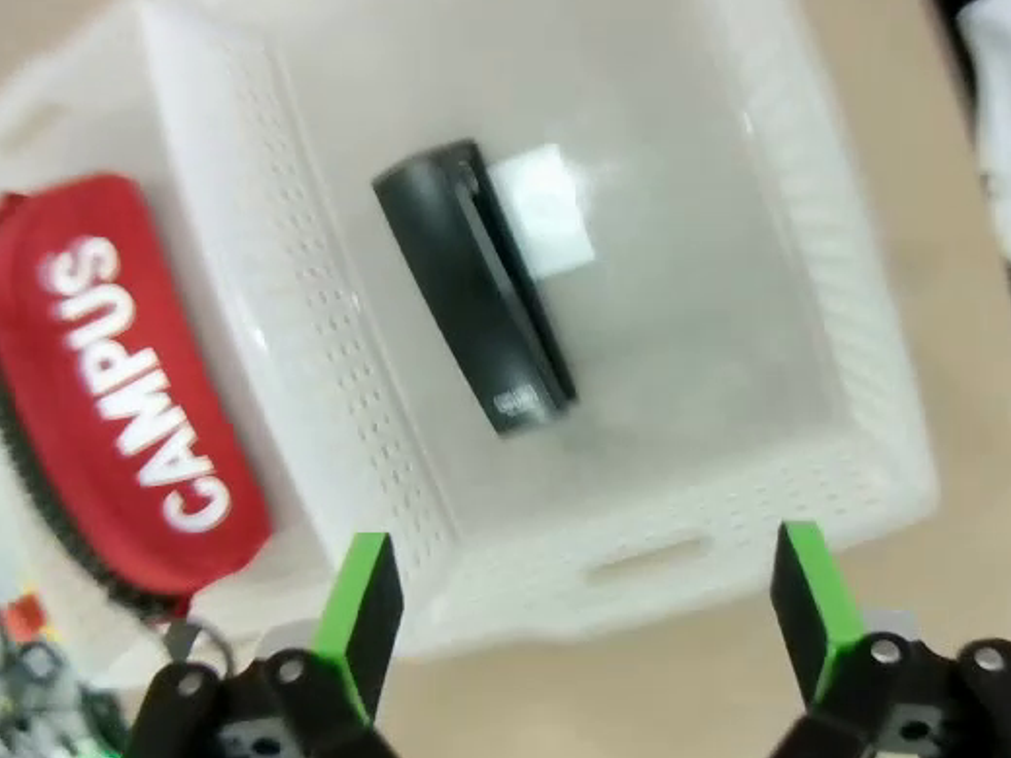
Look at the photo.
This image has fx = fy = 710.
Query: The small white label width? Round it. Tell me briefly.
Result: 3 centimetres
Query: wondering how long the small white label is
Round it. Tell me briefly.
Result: close to 5 centimetres
